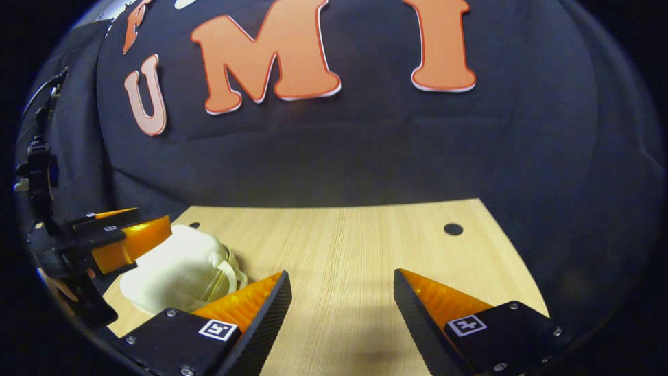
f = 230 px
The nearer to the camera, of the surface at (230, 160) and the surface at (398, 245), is the surface at (398, 245).
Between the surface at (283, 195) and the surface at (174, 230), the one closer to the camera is the surface at (174, 230).
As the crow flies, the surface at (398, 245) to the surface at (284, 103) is 18.7 inches.
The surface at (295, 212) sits 28.1 inches from the camera.
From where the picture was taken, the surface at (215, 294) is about 13.7 inches away.
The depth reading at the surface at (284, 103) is 18.9 inches.
